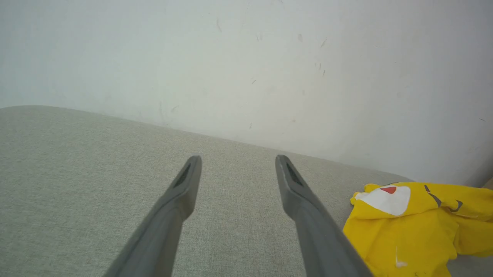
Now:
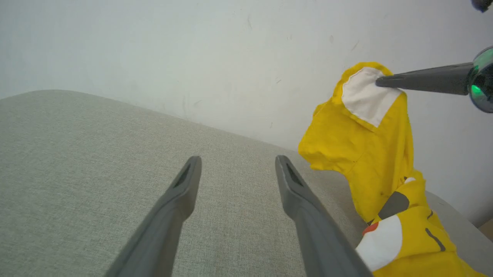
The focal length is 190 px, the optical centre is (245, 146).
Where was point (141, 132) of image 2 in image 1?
[113, 142]
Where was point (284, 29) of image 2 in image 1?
[253, 30]
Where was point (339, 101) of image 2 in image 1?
moved
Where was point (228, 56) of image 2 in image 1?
[200, 60]
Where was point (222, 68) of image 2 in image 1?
[196, 72]
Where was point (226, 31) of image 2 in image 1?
[196, 35]
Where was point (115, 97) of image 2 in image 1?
[89, 108]
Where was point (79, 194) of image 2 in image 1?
[45, 210]
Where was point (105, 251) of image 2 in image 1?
[72, 265]
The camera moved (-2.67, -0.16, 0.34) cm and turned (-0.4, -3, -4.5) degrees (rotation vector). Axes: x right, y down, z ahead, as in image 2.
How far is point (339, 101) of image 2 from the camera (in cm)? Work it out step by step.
Same point in image 1: it moved, so can't triangulate
Estimated depth ≈ 18.5 cm
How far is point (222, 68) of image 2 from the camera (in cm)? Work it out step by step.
Same point in image 1: (196, 72)
Lens distortion: small
Corrected for the turn = (196, 72) rotated by (0.4, 3, 4.5) degrees = (212, 68)
Disparity in x = 212 − 222 = -10 px
Pixels from centre = 212 − 245 = -33 px
Depth = (focal length × move right − pixels from centre × move ahead) ÷ disparity = (190 × (-2.67) − (-33) × 0.34) ÷ (-10) = (-507.3 − (-11.22)) ÷ (-10) = -496.08 ÷ (-10) = 49.6 cm
